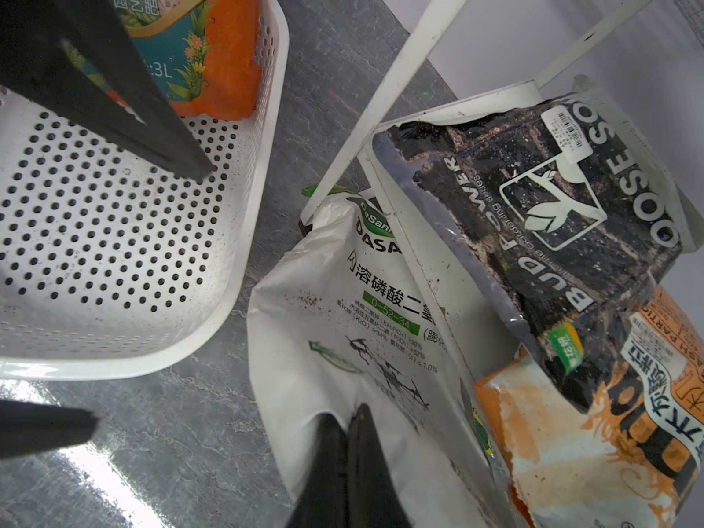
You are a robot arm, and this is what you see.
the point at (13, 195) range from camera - 244 mm
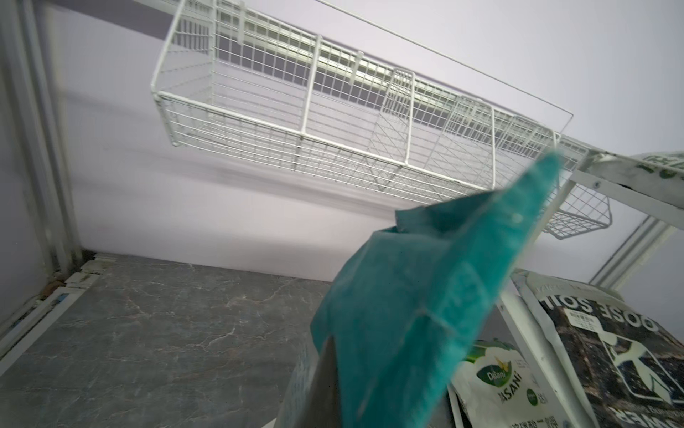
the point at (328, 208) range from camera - 455 mm
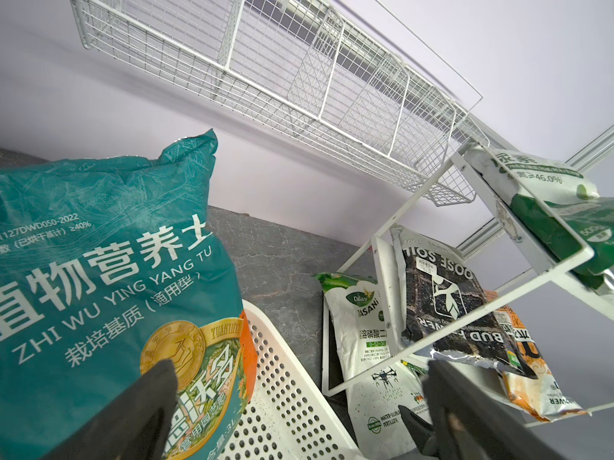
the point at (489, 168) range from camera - 316 mm
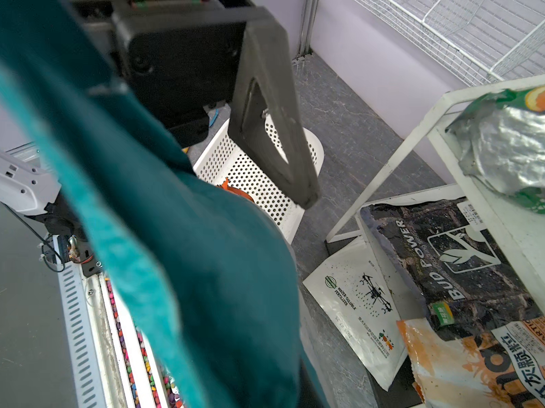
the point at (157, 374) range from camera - 393 mm
